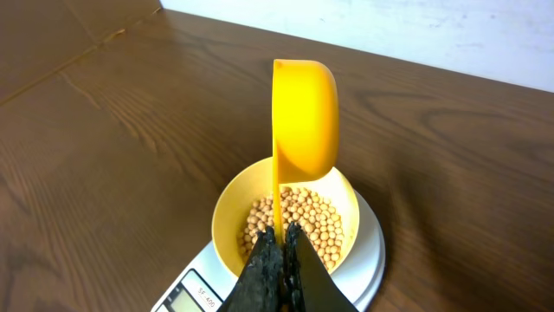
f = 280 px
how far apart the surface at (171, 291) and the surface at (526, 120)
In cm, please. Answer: ~43.5 centimetres
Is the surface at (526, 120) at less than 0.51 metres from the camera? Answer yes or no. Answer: yes
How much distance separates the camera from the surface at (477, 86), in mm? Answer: The camera is 375 millimetres from the surface at (477, 86).
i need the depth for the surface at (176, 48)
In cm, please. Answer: Close to 64.4 centimetres.
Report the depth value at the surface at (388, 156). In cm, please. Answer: Its depth is about 33.6 centimetres.
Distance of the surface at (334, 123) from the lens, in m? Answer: 0.109 metres.
